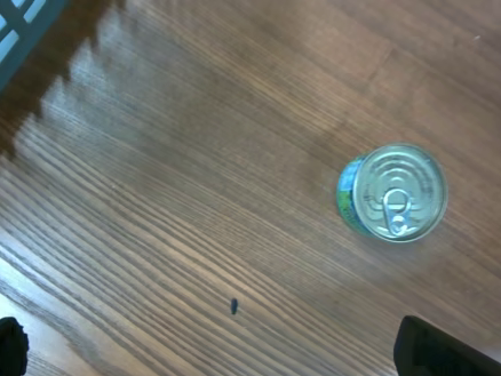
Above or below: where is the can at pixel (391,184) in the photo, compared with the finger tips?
The can at pixel (391,184) appears above the finger tips in the photo.
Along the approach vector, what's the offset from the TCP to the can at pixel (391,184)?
The can at pixel (391,184): 18.9 centimeters.
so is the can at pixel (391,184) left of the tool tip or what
No.
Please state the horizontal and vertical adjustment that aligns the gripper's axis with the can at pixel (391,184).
The gripper should go 13.8 centimeters to the right and 3.6 centimeters down.
